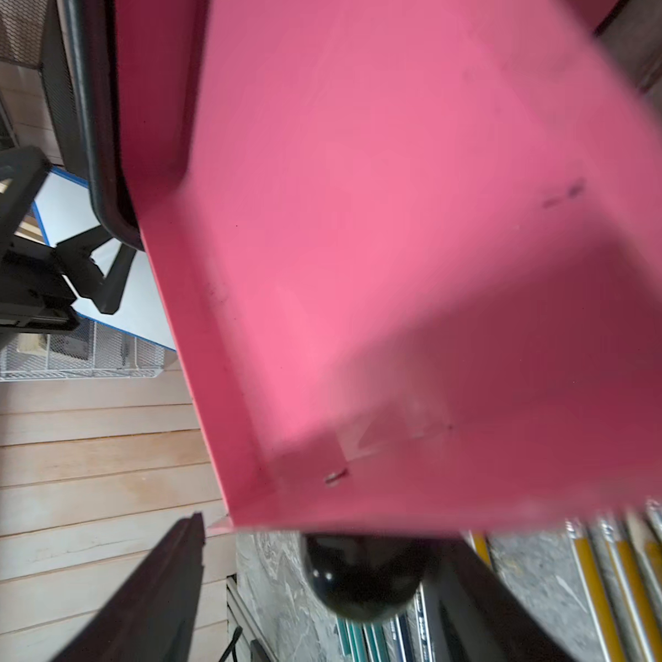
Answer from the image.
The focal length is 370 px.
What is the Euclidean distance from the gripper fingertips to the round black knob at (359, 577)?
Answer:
0.017m
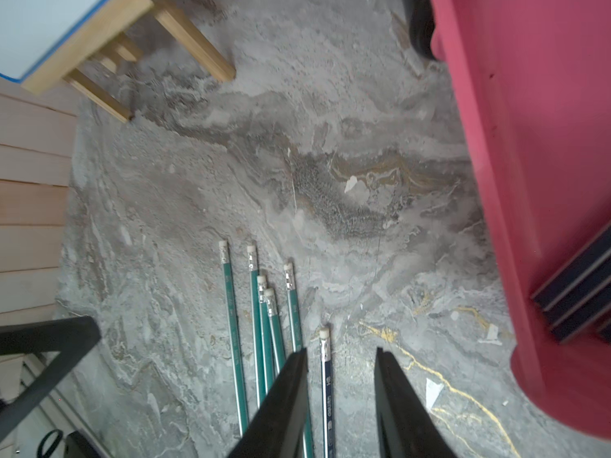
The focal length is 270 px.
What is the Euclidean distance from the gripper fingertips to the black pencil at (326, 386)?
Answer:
0.123m
